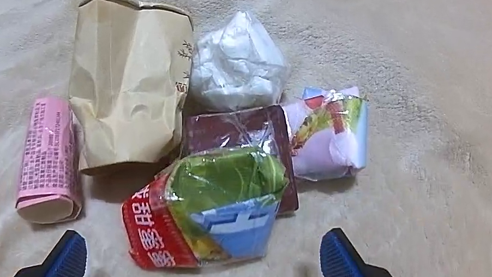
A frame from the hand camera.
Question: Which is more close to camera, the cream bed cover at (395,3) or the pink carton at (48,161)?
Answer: That would be the pink carton.

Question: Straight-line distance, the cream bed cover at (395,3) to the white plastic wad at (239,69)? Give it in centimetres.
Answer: My estimate is 18.2 centimetres.

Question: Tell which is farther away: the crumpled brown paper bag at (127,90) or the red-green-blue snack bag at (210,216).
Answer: The crumpled brown paper bag is further away.

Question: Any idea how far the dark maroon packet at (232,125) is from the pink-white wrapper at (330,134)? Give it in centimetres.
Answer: My estimate is 4.8 centimetres.

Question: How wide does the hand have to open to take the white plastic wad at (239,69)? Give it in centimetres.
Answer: That'd be about 5.3 centimetres.

